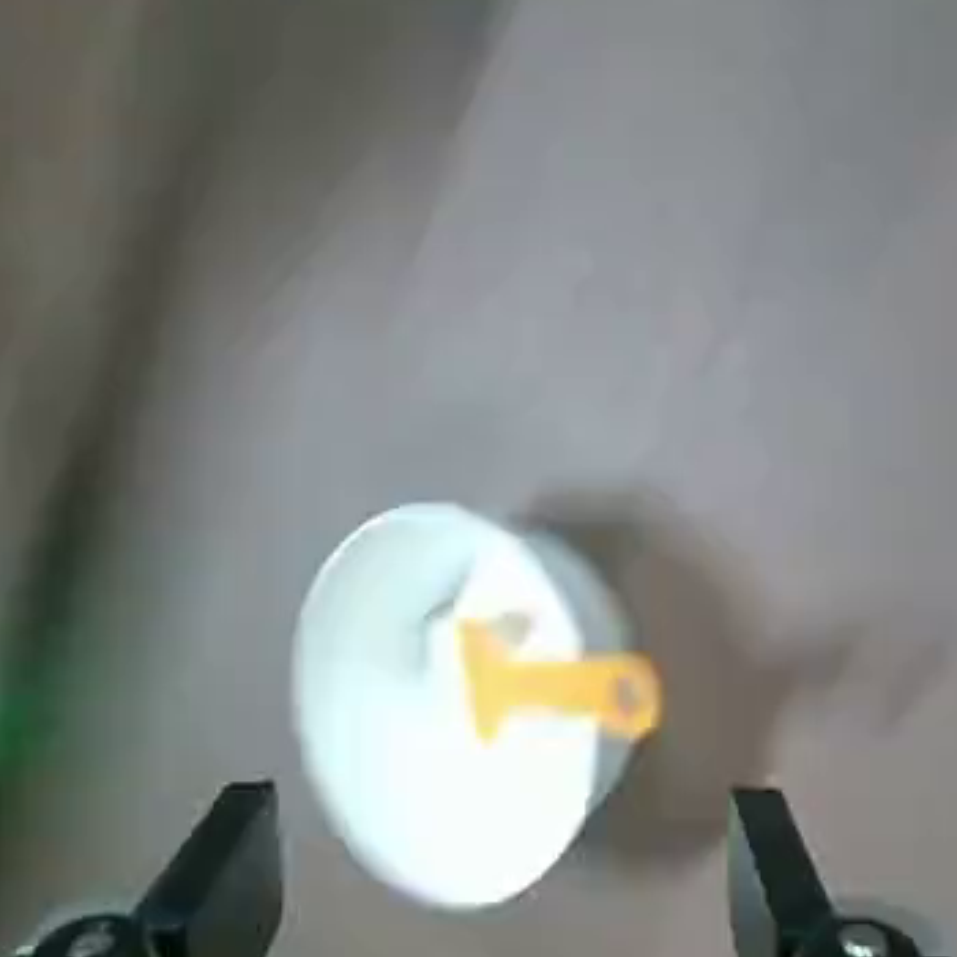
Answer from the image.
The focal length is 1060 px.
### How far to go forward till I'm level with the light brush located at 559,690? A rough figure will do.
5 in.

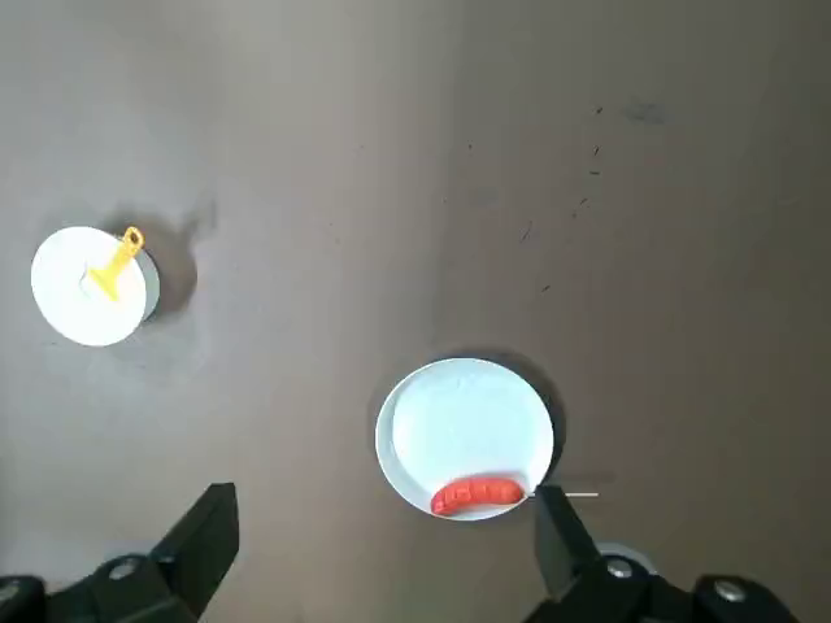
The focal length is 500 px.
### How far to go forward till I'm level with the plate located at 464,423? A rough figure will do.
14 in.

